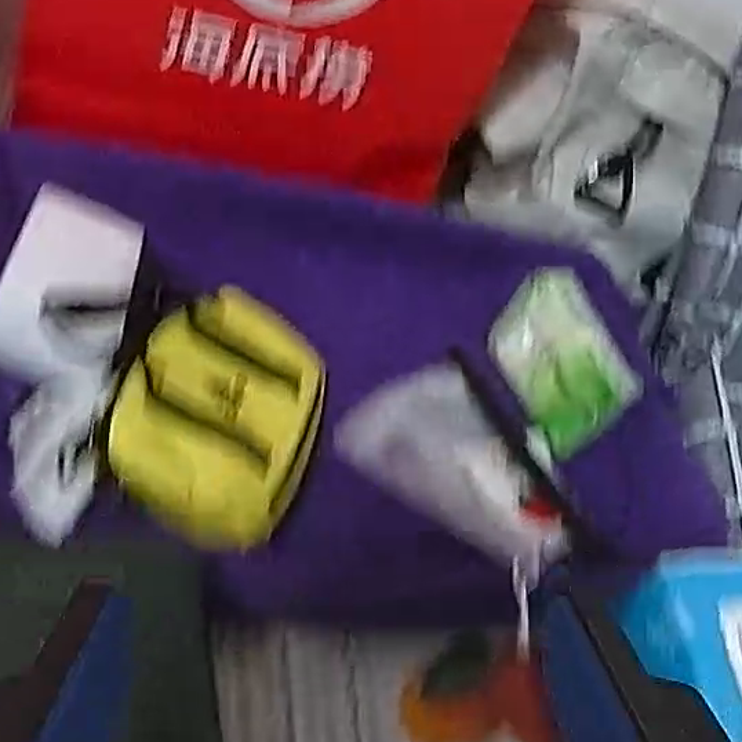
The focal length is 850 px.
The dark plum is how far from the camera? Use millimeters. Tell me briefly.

The camera can't see the dark plum from here.

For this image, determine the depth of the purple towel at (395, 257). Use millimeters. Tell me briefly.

Around 431 millimetres.

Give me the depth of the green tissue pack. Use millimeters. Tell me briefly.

Close to 388 millimetres.

